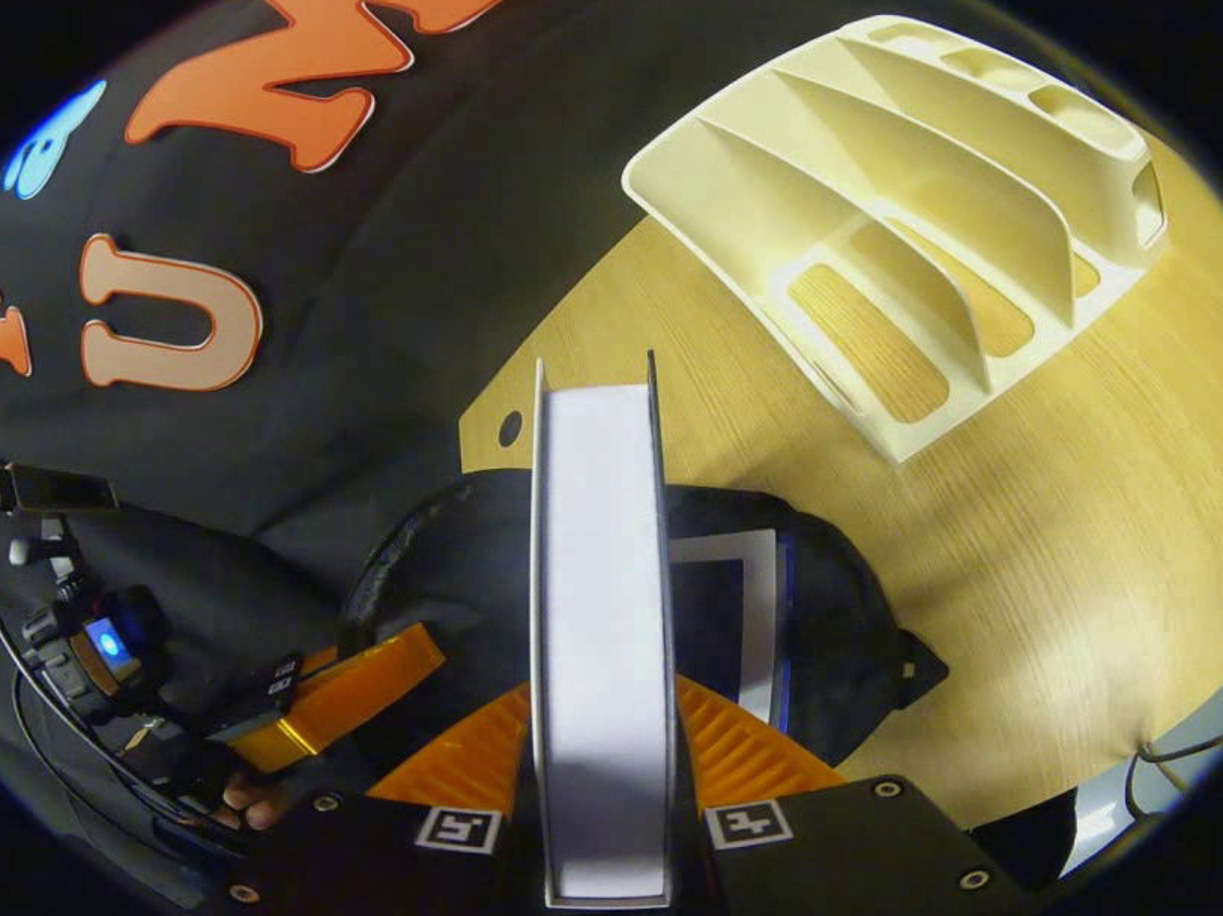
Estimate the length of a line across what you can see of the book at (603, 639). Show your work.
Actual size ~ 3.6 cm
Edges: (531, 643), (672, 637)
Size in the image = sqrt((672 - 531)**2 + (643 - 637)**2) = 141 px
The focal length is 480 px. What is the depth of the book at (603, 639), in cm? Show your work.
Distance from the camera = focal length * actual size / size in the image = 480 * 3.6 / 141 = 12.3 cm
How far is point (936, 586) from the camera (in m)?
0.232
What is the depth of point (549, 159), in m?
0.402
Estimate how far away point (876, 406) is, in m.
0.283
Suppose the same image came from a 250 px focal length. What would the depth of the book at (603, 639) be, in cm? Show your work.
Distance from the camera = focal length * actual size / size in the image = 250 * 3.6 / 141 = 6.4 cm
